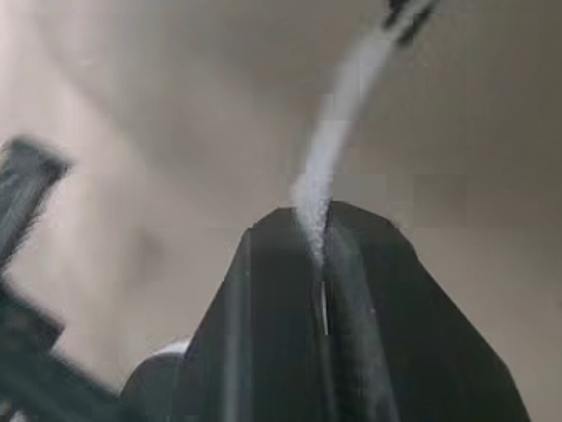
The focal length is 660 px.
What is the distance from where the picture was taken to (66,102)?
28.8 cm

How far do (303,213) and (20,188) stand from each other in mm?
87

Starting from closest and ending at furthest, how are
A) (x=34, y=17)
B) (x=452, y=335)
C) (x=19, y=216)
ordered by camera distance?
(x=452, y=335), (x=19, y=216), (x=34, y=17)

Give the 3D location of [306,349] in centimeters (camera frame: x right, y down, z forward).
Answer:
(0.3, 1.4, 6.6)

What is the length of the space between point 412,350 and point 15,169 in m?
0.116

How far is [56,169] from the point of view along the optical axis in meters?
0.157

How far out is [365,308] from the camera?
0.069m

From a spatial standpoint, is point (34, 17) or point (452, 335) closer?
point (452, 335)

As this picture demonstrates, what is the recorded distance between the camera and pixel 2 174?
15.1 cm

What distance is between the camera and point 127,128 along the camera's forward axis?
241mm

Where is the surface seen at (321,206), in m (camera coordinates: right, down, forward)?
(0.006, -0.001, 0.093)

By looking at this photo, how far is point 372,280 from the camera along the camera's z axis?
71mm

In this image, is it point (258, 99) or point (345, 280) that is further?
point (258, 99)

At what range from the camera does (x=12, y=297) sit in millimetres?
167

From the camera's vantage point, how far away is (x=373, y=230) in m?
0.080

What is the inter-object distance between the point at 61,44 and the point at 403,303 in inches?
10.52

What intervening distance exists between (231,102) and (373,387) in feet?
0.461
